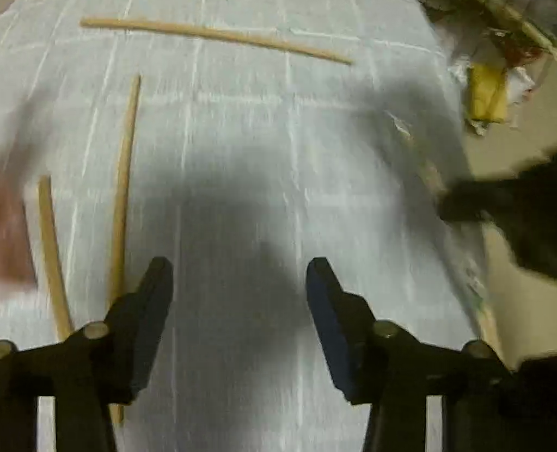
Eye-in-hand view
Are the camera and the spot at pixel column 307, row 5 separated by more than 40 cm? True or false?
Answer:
False
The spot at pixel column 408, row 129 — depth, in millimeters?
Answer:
228 mm
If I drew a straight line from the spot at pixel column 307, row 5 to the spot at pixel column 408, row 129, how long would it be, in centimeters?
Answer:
14.4 cm
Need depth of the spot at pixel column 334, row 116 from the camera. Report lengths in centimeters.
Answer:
22.3 cm
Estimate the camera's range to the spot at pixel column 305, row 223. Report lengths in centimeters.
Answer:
20.1 cm
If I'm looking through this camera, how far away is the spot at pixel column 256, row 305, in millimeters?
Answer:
185 mm
